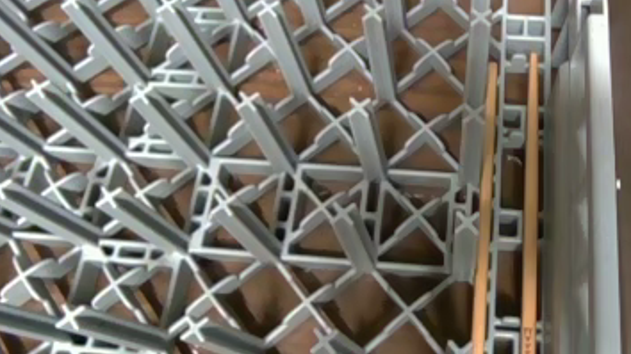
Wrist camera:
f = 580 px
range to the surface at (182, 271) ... 33.7 cm.
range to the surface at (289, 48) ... 31.8 cm.
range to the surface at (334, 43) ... 38.4 cm.
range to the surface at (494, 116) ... 32.8 cm.
